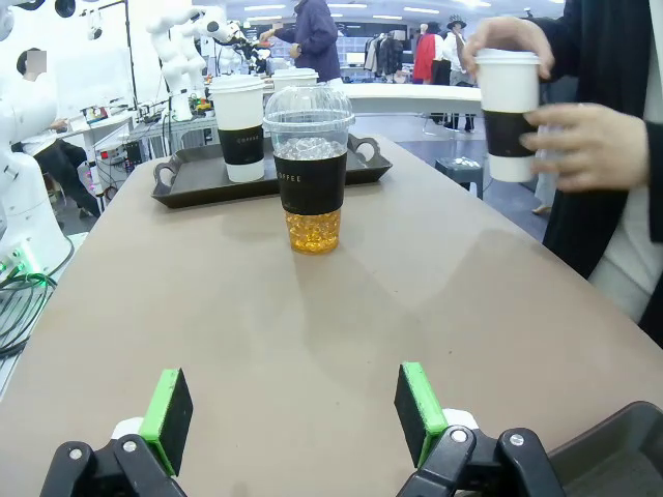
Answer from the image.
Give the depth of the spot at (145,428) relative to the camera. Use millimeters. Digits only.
88
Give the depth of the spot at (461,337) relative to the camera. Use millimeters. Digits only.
290
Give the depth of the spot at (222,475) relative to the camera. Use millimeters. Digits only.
193
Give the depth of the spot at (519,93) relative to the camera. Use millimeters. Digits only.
323
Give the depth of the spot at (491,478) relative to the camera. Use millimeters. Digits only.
80
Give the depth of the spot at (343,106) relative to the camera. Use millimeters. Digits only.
334
